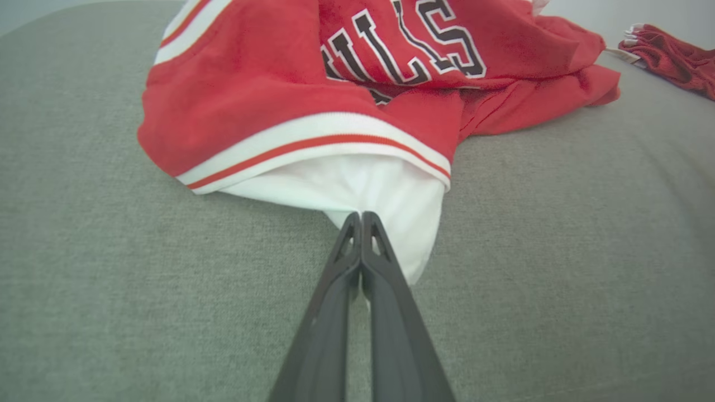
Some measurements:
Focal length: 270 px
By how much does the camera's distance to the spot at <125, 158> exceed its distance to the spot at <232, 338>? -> 3.6 cm.
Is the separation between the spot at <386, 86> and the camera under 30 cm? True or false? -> True.
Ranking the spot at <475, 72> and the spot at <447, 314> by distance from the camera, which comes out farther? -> The spot at <475, 72>.
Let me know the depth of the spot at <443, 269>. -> 14.2 cm.
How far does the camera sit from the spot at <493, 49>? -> 19.0 cm.
